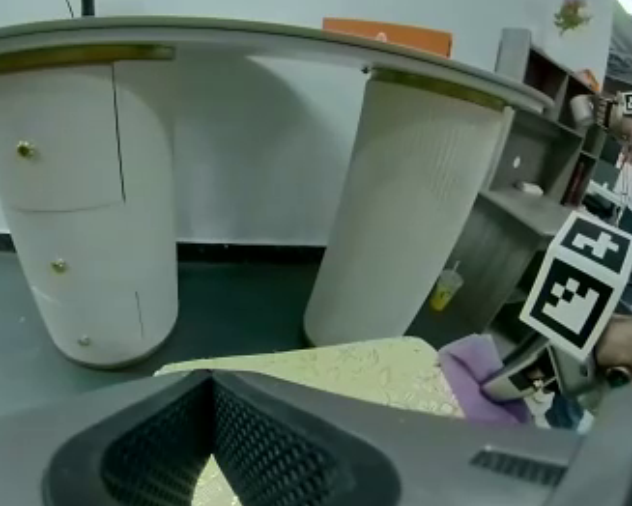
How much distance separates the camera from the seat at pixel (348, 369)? The seat at pixel (348, 369) sits about 12.7 inches away.
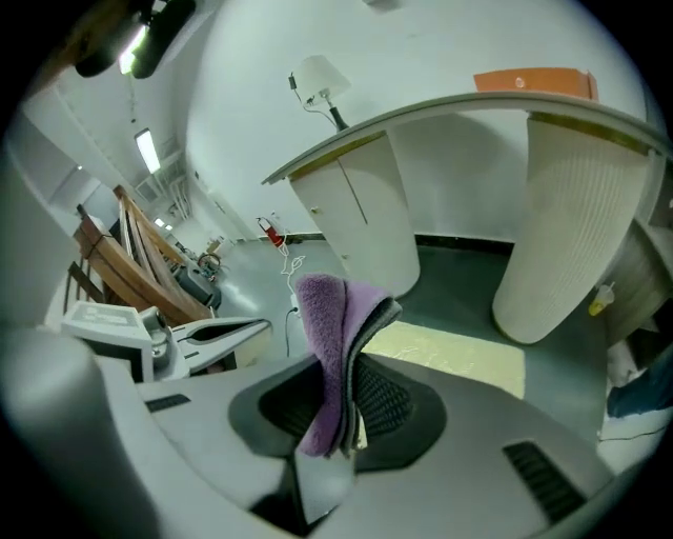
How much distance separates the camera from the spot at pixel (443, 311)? The spot at pixel (443, 311) sits about 25.9 inches away.
